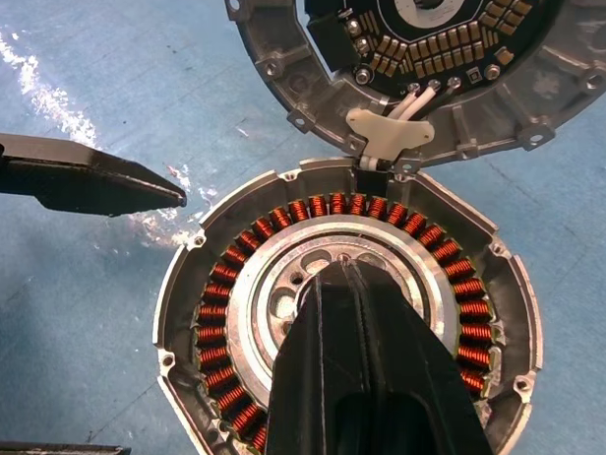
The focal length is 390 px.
Operator: I want the one farther from the camera, the point at (x=543, y=239) or the point at (x=173, y=287). Answer in a sentence.
Robot: I think the point at (x=543, y=239).
Operator: the depth at the point at (x=308, y=227)? Answer in a sentence.
Robot: The depth is 12.0 cm.
Operator: What distance is the point at (x=87, y=404) from the camera at? Answer in a sentence.
Robot: It's 12.6 cm away.
Operator: Out of the point at (x=363, y=278) and the point at (x=115, y=281), which is closer in? Tell me briefly.
Robot: The point at (x=363, y=278).
Operator: Please report the distance between the lens and the point at (x=31, y=111). Answer in a sentence.
Robot: Its depth is about 20.7 cm.
